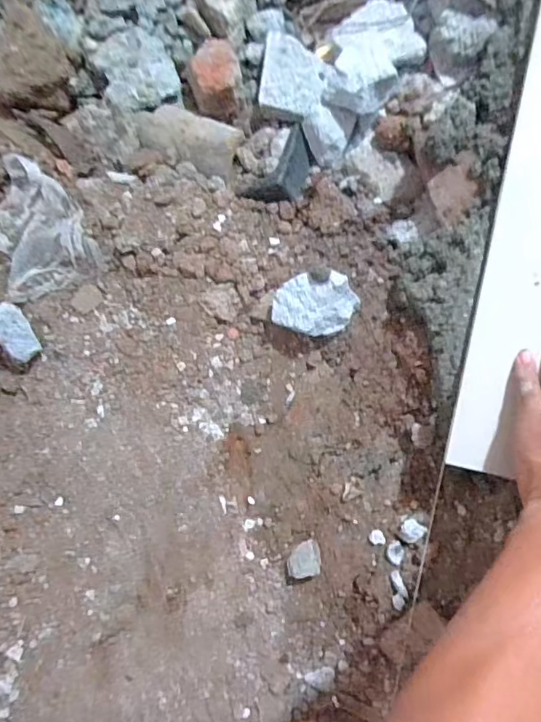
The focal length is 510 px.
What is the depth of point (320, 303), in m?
0.438
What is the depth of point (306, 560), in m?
0.446
